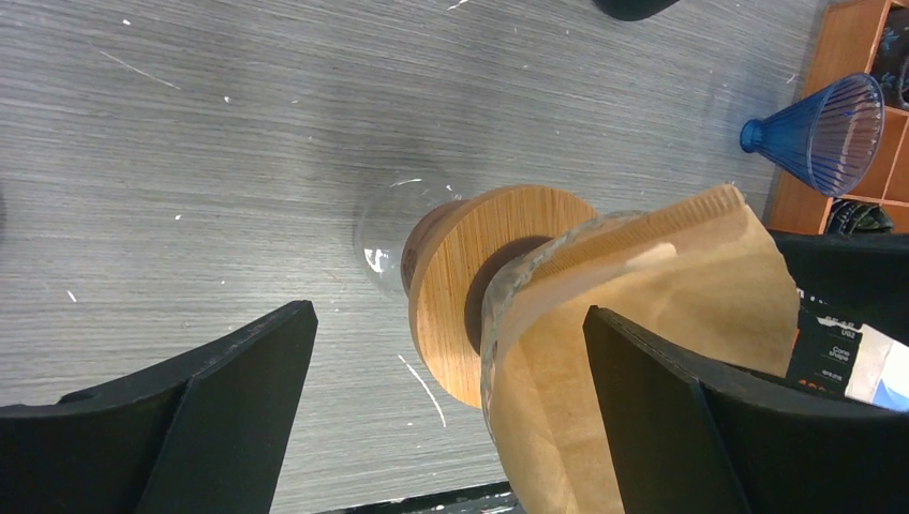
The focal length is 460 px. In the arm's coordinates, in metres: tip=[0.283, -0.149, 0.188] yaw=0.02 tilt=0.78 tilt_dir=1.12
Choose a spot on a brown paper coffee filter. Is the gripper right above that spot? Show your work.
Brown paper coffee filter: at (717, 295)
Spot straight below the gripper: (446, 315)
Offset right in the image ≈ 0.076 m
Offset up in the image ≈ 0.007 m
Image right, in the arm's axes = (cos(yaw), sin(yaw)) = (cos(0.02), sin(0.02)) = (1.000, 0.020)
Image up, in the arm's axes = (-sin(yaw), cos(yaw)) = (-0.020, 1.000)
Move = offset right × image right + offset up × image up = 0.076 × (1.000, 0.020) + 0.007 × (-0.020, 1.000) = (0.076, 0.009) m
New position = tip + move = (0.283, -0.149) + (0.076, 0.009) = (0.359, -0.140) m
Distance to move = √(0.076² + 0.009²) = 0.077 m
Lined up (within 0.02 m)? 0.077 ≥ 0.02, so no
